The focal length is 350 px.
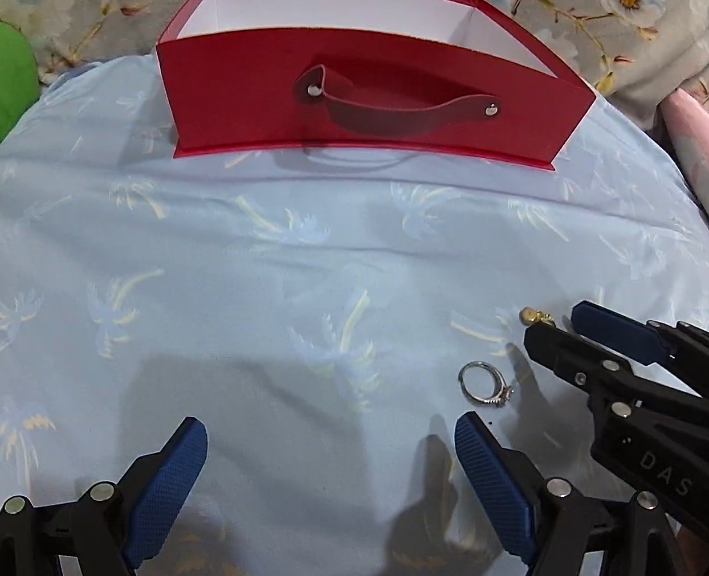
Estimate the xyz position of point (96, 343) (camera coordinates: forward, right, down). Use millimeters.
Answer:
(125, -115, 22)

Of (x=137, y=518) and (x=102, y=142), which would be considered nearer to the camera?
(x=137, y=518)

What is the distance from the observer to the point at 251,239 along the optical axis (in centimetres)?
17.1

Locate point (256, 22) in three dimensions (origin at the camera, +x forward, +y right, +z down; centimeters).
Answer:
(32.2, -10.8, -32.4)

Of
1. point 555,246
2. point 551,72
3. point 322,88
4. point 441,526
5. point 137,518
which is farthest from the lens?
point 551,72

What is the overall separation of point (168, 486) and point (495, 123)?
29.5 cm

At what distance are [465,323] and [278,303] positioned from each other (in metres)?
0.09

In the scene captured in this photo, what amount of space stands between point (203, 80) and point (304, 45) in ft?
0.21

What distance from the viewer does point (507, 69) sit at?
7.62 inches

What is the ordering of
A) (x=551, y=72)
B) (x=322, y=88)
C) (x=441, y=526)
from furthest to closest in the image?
(x=551, y=72) → (x=322, y=88) → (x=441, y=526)

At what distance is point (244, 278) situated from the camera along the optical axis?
15.7 cm

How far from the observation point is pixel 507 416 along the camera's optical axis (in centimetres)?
13.2

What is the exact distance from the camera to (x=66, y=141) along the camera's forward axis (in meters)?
0.23

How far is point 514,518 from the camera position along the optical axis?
65 millimetres

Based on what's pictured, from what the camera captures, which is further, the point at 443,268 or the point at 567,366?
the point at 443,268

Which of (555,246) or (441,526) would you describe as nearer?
(441,526)

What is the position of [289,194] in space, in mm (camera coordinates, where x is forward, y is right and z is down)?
(195, -37, -54)

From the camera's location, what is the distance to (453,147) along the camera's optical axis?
0.26 m

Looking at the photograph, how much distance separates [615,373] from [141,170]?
0.940 feet

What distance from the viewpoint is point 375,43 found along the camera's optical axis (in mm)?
175

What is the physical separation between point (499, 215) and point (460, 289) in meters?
0.08

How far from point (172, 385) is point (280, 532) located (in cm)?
7.0

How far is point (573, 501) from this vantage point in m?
0.06
